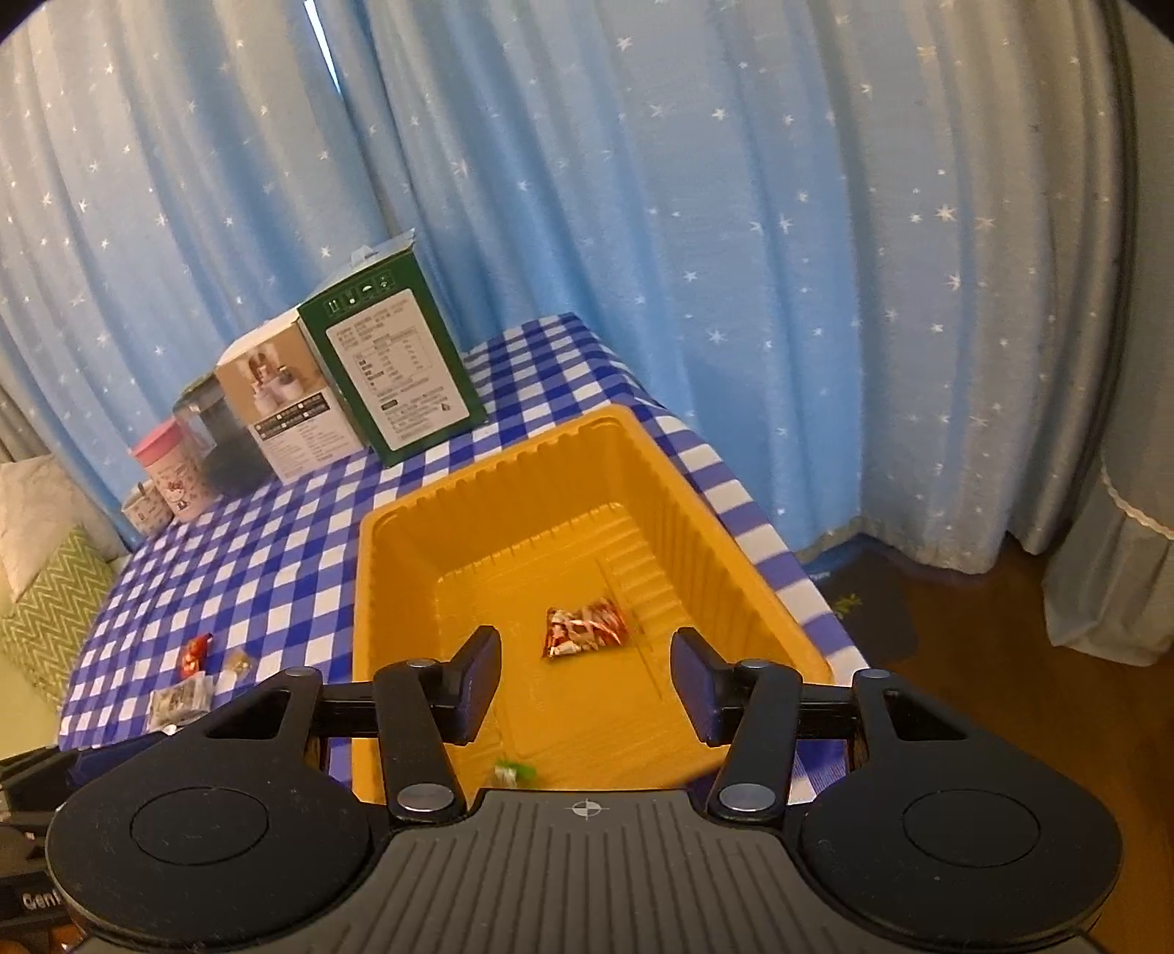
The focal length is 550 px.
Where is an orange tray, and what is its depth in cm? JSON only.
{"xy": [374, 579], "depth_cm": 34.0}
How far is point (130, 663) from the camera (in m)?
0.45
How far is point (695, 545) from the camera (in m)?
0.29
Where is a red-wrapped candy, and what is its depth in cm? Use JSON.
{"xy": [585, 627], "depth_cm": 31.9}
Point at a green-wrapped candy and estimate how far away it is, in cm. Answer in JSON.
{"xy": [515, 770], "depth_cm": 25.9}
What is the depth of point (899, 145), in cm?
57.1
